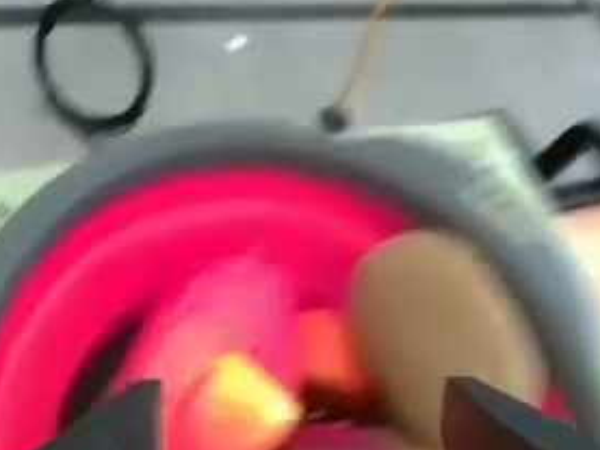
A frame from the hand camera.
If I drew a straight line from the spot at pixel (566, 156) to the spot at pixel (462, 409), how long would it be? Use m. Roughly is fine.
0.66

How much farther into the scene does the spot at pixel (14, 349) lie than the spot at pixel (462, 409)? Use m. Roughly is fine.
0.09

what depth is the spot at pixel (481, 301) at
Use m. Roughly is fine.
0.22

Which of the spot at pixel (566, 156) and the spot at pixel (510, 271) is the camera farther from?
spot at pixel (566, 156)

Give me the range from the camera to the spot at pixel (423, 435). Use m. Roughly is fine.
0.22

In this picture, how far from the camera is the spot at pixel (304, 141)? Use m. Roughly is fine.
0.24

